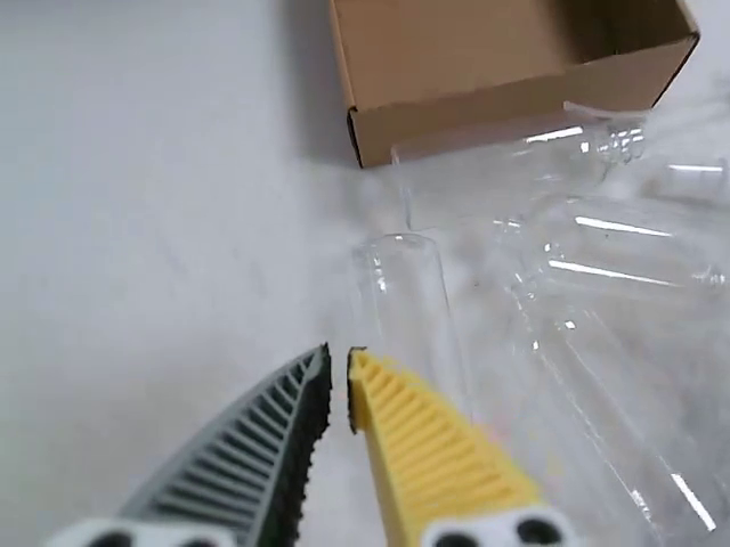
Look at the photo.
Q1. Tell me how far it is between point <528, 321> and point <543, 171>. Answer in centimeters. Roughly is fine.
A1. 8 cm

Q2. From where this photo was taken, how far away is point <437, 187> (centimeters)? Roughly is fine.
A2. 27 cm

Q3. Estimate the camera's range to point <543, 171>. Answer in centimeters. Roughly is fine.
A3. 27 cm

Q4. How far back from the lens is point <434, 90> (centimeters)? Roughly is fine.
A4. 30 cm

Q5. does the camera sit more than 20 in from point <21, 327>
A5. no

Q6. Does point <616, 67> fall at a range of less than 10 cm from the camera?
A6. no

